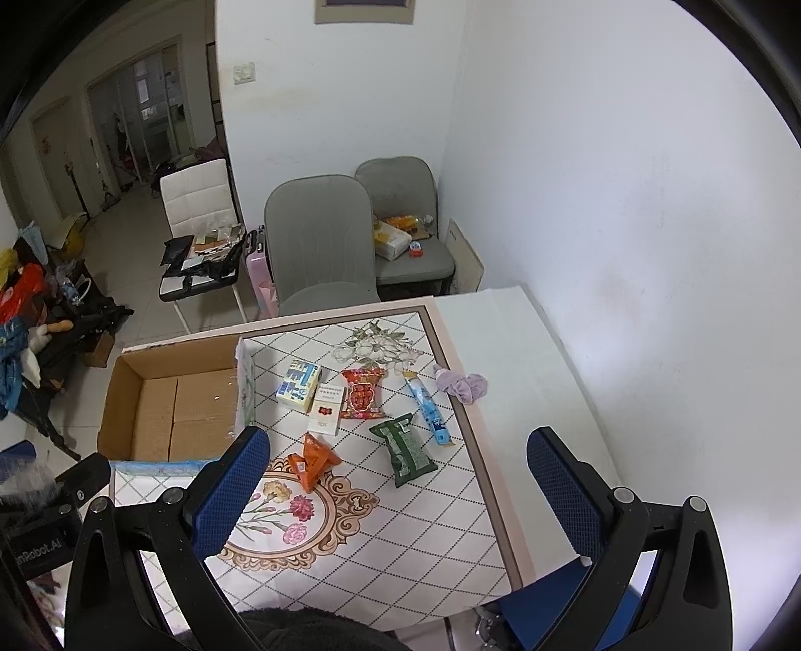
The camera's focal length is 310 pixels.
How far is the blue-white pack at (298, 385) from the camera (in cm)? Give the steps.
Physical span: about 9.7 cm
Edge pixels: (290, 408), (308, 361)
Span in pixels = sqrt((308 - 290)^2 + (408 - 361)^2) = 50 px
Depth = focal length * physical span / span in pixels = 310 * 9.7 / 50 = 60.1 cm
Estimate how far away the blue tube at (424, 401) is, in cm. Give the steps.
Physical span: about 14.9 cm
Edge pixels: (412, 376), (446, 444)
Span in pixels = sqrt((446 - 412)^2 + (444 - 376)^2) = 76 px
Depth = focal length * physical span / span in pixels = 310 * 14.9 / 76 = 60.8 cm
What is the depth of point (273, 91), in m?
0.86
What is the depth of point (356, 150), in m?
1.18
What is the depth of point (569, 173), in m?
0.56
